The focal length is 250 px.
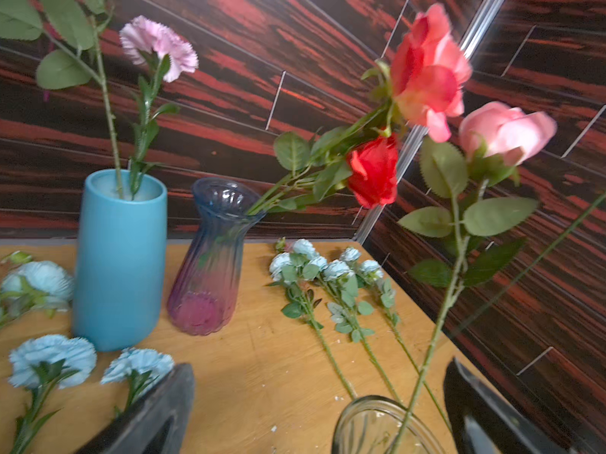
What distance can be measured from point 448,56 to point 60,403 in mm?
473

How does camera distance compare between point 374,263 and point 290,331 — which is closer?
point 290,331

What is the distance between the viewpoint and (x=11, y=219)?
411 millimetres

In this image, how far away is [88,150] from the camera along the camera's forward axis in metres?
0.410

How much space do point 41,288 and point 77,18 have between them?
28.9cm

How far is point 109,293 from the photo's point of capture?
0.984 ft

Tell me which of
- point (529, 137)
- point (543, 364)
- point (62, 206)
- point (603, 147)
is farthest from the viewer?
point (543, 364)

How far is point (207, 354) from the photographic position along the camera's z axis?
387 millimetres

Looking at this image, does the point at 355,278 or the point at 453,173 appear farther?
the point at 355,278

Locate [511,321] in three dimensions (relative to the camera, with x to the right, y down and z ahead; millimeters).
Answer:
(519, 220, 608)

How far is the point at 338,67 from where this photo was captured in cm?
54.5

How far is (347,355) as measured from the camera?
0.493m

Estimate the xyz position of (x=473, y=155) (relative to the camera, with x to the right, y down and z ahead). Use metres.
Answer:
(0.143, -0.056, 0.208)

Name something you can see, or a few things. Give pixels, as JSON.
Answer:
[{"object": "clear vase", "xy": [369, 400]}]

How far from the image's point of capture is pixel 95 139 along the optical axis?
1.335ft

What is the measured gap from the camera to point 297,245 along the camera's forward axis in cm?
61.2

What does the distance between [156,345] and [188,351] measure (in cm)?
4.2

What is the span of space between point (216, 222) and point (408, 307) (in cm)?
60.8
